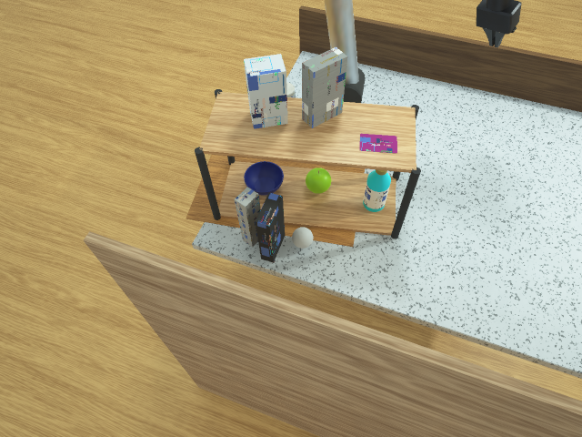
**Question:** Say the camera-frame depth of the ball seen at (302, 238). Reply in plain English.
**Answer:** Seen from the camera, the ball seen at (302, 238) lies at a depth of 1.17 m.

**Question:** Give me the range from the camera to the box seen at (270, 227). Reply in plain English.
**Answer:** The box seen at (270, 227) lies at roughly 1.05 m from the camera.

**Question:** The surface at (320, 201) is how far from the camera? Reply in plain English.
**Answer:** Relative to the camera, the surface at (320, 201) sits at a depth of 1.29 m.

